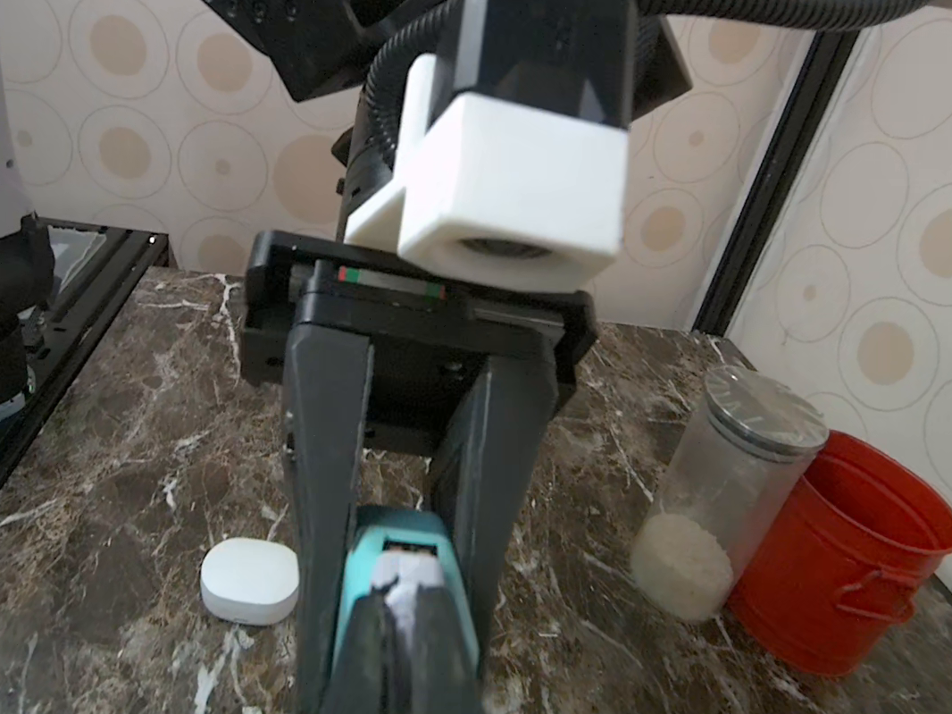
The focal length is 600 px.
1. Determine the length of the jar @ x=753, y=440.
16.2cm
2. How long does the red bucket @ x=865, y=551 measure from end to end?
14.3cm
